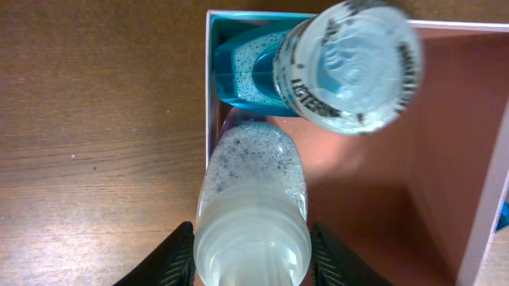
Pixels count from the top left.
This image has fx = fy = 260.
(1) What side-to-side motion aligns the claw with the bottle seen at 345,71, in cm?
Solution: right by 2cm
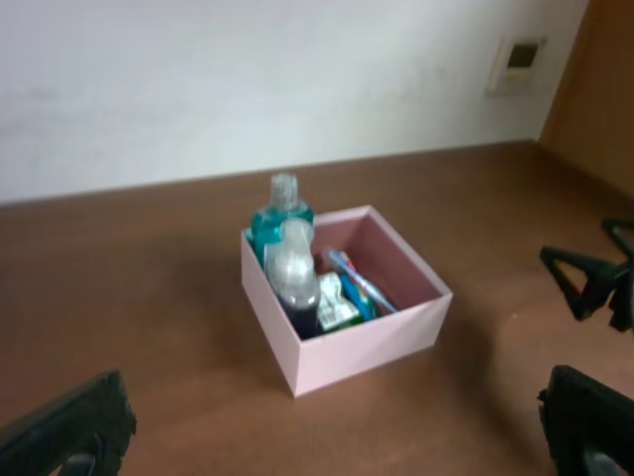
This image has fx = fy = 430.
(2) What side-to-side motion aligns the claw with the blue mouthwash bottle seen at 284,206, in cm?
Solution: left by 7cm
